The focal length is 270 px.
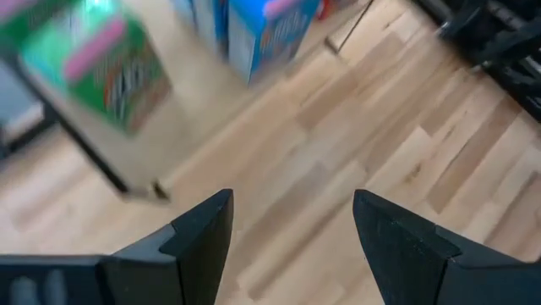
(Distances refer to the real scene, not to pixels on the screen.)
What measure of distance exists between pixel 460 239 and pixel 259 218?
0.39 meters

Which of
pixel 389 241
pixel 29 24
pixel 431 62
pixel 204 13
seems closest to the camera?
pixel 389 241

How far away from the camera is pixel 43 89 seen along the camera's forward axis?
0.26m

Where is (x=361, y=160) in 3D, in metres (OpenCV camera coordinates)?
(0.158, 0.010, 0.484)

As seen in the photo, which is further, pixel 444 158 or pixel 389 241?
pixel 444 158

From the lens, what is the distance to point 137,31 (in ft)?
0.66

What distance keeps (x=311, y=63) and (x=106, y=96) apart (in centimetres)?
38.0

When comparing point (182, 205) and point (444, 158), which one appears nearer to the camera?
point (182, 205)

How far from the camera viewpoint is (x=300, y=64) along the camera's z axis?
507mm

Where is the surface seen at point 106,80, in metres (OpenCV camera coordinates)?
(-0.126, -0.056, 0.205)

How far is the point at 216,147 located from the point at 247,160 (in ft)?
0.18

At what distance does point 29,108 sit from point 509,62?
2.768 ft

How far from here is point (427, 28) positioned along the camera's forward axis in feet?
1.86

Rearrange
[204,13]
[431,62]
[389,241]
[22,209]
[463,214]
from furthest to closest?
[431,62]
[463,214]
[22,209]
[204,13]
[389,241]

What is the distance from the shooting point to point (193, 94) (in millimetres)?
312

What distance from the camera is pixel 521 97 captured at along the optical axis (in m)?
0.55

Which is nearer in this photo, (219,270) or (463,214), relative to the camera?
(219,270)

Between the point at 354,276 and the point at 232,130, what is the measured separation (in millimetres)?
312

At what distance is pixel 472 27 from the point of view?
0.52m

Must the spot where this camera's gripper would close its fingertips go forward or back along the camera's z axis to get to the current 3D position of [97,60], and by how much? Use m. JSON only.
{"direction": "forward", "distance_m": 0.077}

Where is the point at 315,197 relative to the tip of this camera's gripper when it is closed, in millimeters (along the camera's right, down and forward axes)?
(63, 53, 350)

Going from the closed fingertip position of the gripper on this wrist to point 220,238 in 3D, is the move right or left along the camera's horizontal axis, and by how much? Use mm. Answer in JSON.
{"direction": "left", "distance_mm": 26}

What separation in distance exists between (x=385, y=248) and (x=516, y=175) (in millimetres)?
619

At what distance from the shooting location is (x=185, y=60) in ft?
1.05

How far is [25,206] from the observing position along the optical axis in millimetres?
397

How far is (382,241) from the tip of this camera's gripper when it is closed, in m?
0.04

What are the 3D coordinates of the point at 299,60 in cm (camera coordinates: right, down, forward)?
(3.5, -12.1, 35.1)
